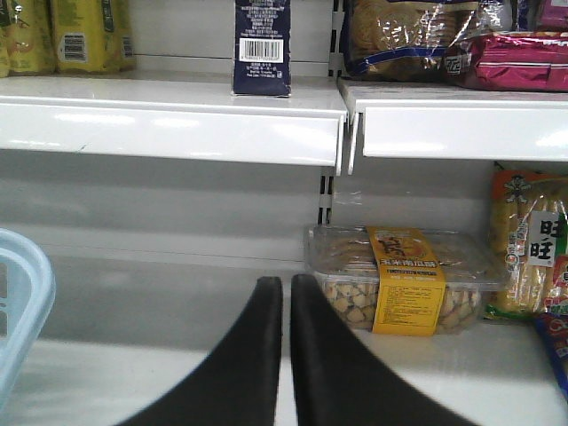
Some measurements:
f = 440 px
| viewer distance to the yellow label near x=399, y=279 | 49 cm |
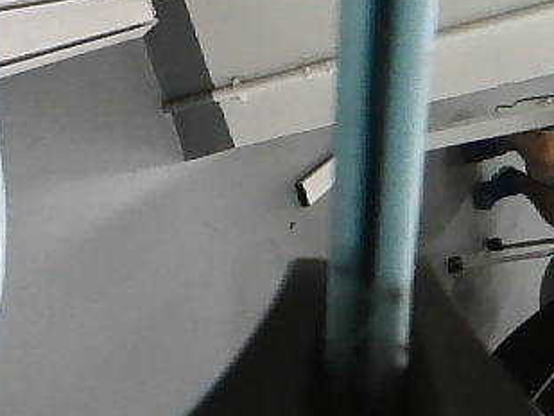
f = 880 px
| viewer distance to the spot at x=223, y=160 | 175 cm |
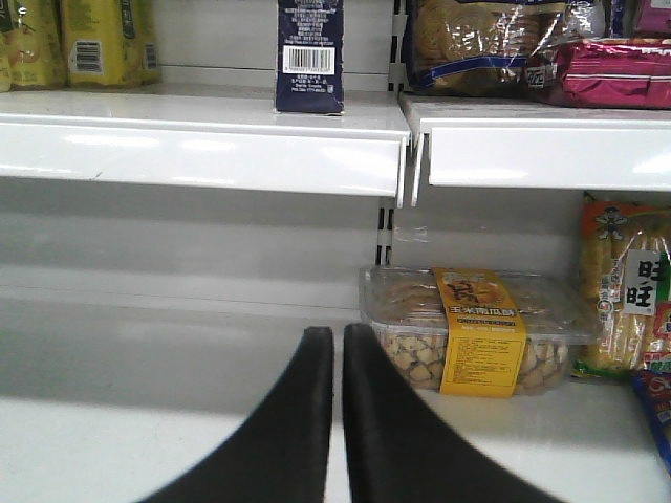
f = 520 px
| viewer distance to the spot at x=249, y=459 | 7 cm |
